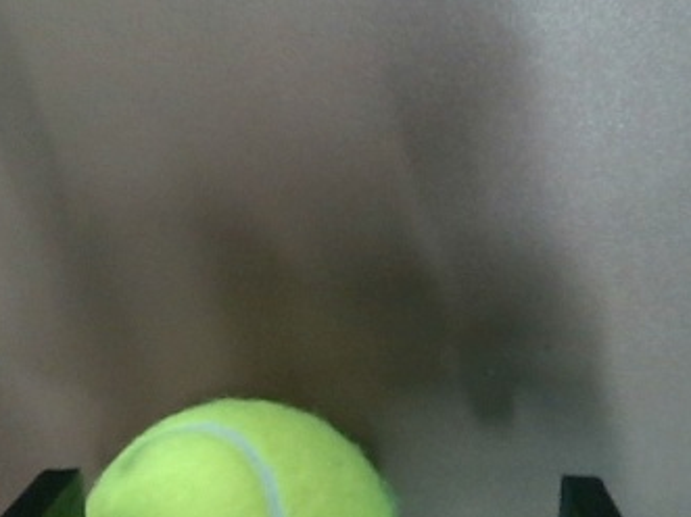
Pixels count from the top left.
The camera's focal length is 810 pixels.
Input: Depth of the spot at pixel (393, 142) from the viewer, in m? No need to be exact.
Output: approx. 0.18m
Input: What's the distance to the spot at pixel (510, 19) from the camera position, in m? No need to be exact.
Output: approx. 0.17m
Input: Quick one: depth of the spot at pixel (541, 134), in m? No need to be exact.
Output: approx. 0.17m
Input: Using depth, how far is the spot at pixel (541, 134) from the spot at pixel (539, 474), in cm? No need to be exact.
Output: approx. 8cm
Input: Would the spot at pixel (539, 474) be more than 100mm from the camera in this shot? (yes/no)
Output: yes
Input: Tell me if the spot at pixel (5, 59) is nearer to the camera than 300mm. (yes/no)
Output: yes
